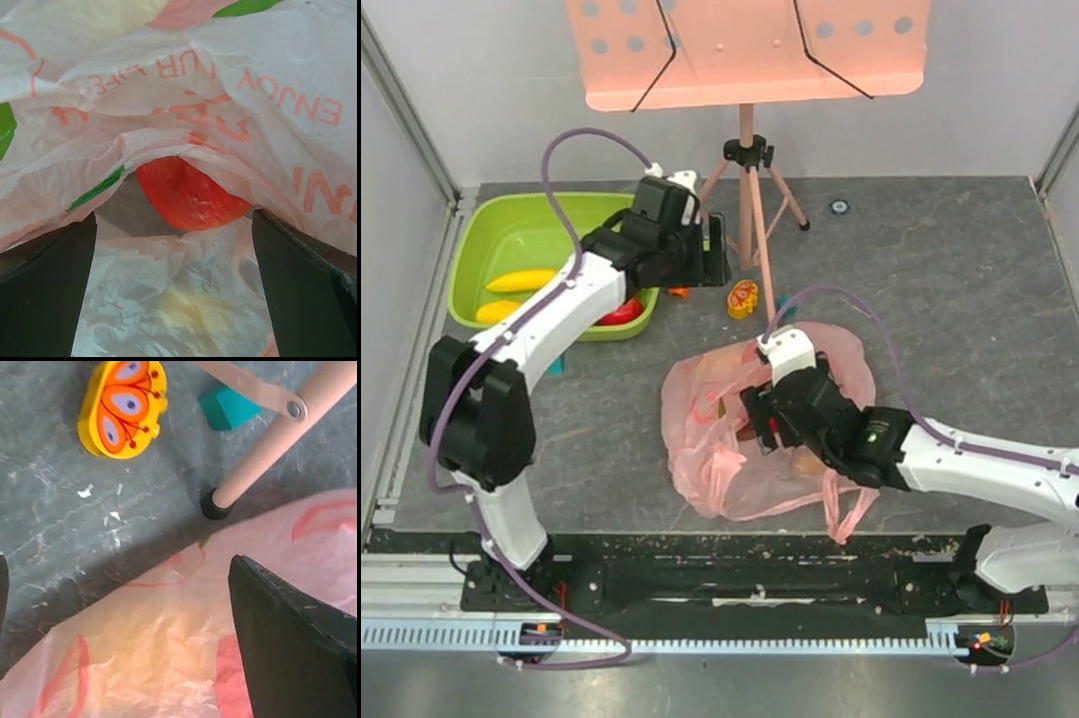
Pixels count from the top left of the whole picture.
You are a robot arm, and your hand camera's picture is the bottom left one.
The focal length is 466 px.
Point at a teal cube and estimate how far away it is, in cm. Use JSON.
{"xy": [228, 406], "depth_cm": 29.0}
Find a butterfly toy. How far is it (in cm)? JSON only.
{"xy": [122, 401], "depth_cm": 26.3}
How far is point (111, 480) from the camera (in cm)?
30.0
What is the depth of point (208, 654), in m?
0.255
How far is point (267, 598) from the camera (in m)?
0.109
